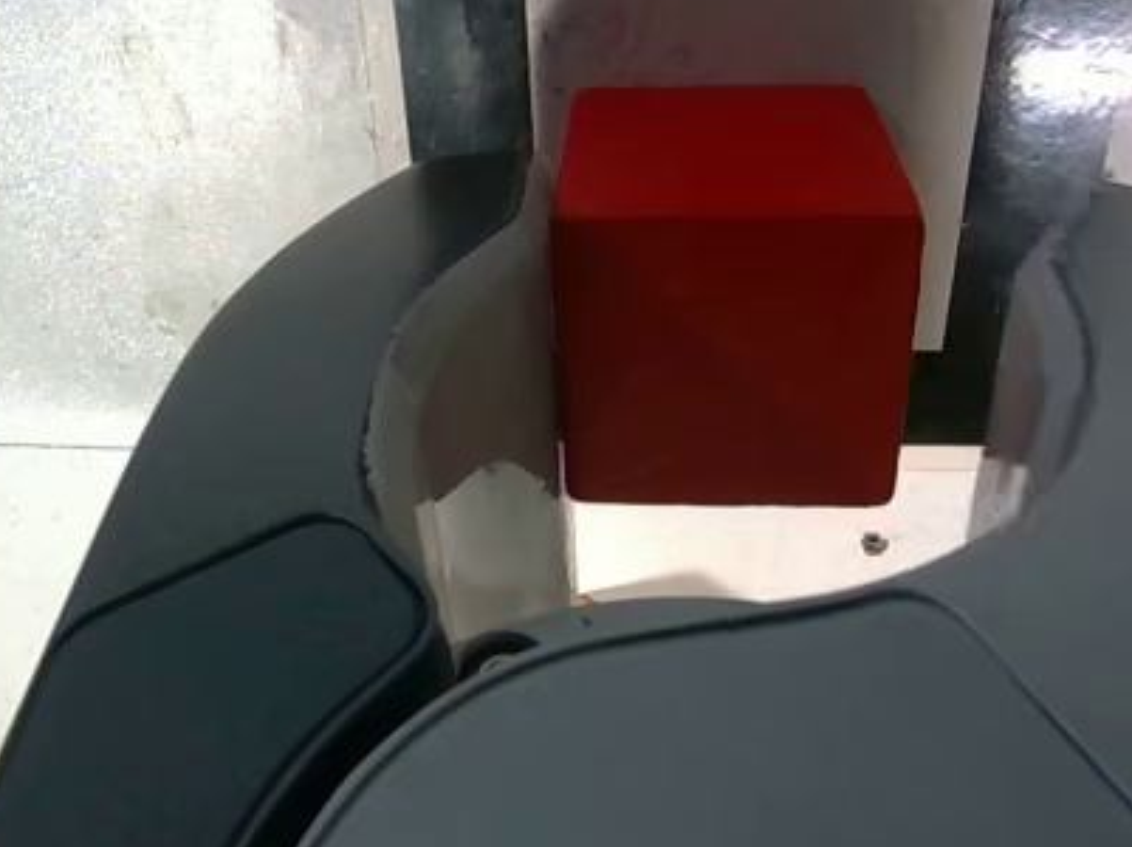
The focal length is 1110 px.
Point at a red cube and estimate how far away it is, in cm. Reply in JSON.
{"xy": [732, 297], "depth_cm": 11.5}
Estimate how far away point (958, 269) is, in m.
0.16
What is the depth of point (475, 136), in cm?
15.9
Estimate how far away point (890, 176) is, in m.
0.12
